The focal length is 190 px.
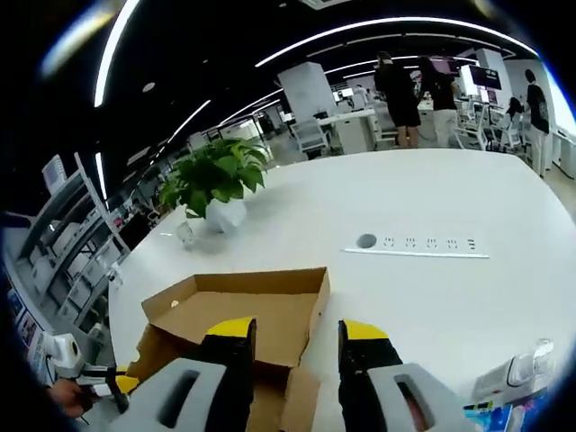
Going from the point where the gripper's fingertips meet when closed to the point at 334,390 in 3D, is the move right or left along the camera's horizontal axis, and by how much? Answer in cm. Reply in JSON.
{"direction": "right", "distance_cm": 3.4}

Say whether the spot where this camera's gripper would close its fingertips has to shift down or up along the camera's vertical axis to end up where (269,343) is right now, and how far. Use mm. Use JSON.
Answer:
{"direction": "down", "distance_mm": 68}

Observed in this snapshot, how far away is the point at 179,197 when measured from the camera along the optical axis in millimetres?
491

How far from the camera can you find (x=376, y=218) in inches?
15.70

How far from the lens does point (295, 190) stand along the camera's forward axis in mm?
692

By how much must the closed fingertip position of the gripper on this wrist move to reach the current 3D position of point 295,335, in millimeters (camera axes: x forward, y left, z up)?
(65, 12, -63)

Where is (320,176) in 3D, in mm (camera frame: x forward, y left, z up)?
(716, -94, 210)

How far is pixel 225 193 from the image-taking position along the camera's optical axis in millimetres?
495

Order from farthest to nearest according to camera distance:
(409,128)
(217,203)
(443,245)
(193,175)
(409,128) → (217,203) → (193,175) → (443,245)

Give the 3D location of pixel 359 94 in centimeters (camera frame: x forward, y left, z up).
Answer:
(394.2, -168.1, 364.0)

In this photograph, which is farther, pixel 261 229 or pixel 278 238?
pixel 261 229

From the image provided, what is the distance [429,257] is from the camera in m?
0.263

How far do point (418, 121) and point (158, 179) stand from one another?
6633 mm

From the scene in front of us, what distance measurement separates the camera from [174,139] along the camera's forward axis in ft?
15.373

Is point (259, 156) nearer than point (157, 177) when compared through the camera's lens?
Yes

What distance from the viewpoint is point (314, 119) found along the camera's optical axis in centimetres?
268.2

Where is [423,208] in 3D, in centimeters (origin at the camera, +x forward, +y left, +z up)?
(36.3, -28.9, 5.1)

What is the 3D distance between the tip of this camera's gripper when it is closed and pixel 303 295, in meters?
0.163

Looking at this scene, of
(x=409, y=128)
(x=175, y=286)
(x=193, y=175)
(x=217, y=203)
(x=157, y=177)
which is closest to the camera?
(x=175, y=286)

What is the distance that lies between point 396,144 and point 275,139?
3.697 m

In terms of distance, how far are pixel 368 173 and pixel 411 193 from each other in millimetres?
211

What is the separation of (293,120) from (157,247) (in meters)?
5.371

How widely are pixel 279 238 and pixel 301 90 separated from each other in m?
5.365

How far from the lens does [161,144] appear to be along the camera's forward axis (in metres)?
4.480

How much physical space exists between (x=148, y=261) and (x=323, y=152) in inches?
118.60

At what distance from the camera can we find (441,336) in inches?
6.36
